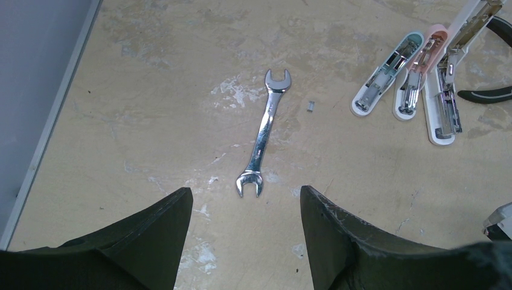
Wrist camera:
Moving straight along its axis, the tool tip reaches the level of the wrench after 4.3in.
